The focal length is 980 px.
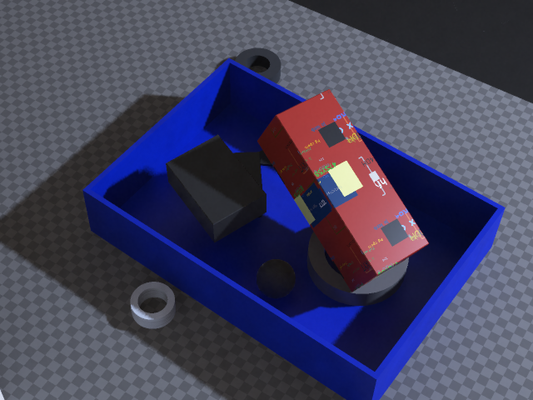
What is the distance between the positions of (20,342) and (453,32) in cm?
188.8

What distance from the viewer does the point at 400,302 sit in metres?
1.075

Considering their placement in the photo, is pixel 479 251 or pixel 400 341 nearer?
pixel 400 341

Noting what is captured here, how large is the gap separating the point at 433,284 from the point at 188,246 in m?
0.278

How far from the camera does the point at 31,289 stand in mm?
1079

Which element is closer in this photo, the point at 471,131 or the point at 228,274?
the point at 228,274

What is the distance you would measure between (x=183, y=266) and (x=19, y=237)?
0.700 feet

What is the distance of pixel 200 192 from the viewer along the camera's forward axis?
105.0cm

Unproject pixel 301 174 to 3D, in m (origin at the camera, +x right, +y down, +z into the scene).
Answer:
(0.036, -0.027, 1.027)

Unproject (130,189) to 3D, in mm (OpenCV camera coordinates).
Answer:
(-159, -12, 1147)

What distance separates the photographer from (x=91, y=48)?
1.314 metres

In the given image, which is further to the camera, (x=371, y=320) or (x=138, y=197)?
(x=138, y=197)

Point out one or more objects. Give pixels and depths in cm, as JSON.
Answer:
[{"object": "ball", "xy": [276, 278], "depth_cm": 104.4}]

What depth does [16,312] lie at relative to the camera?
106.1 cm

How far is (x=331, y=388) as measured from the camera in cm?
101.0

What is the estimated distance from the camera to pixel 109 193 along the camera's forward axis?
1.111 meters

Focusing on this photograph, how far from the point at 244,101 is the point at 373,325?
34.3cm

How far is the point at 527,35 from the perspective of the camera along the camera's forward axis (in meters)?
2.654
